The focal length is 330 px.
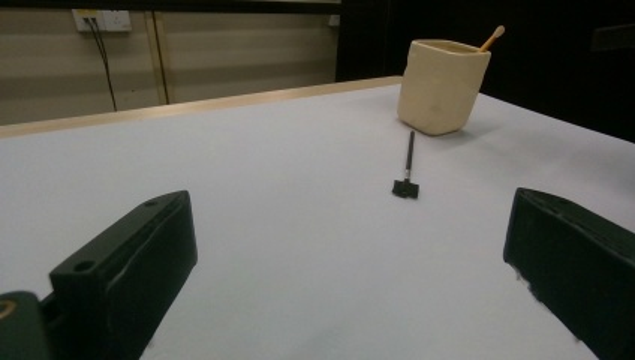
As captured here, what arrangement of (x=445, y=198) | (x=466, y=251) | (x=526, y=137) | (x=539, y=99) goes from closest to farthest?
(x=466, y=251), (x=445, y=198), (x=526, y=137), (x=539, y=99)

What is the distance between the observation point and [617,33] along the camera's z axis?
35.2cm

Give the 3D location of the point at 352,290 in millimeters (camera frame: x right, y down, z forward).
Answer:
(23, 73, 217)

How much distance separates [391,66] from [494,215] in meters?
1.34

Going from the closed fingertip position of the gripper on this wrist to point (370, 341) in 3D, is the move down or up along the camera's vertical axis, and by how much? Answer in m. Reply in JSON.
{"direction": "down", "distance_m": 0.085}

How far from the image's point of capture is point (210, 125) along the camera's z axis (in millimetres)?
410

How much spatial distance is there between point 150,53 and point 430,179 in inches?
53.91

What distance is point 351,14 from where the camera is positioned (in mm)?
1372

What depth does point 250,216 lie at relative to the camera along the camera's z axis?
0.886 ft

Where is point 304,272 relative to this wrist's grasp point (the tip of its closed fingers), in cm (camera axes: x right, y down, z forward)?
(-1.9, 5.6, 11.2)

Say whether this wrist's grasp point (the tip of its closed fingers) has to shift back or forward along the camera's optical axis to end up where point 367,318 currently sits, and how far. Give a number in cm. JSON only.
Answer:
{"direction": "forward", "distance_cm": 8.6}

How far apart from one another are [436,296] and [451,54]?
290 mm

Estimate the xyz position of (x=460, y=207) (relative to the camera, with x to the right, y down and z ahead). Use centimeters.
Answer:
(13.6, 2.6, 30.9)

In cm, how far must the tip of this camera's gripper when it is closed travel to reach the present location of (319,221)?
16.2

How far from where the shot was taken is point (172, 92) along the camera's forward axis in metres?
1.47

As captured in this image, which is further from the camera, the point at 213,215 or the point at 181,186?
the point at 181,186

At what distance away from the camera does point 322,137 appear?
410 millimetres

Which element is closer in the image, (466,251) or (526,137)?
(466,251)

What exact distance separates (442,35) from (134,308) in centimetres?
140.4

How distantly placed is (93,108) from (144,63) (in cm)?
26.8

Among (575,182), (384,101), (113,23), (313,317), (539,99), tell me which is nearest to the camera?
(313,317)

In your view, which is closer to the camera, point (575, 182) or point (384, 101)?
point (575, 182)

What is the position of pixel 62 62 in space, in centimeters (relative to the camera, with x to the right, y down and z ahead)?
(-91.5, -42.3, 115.2)

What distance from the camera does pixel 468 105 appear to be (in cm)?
43.4

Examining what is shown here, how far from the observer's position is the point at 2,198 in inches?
10.26

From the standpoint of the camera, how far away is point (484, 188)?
343 millimetres
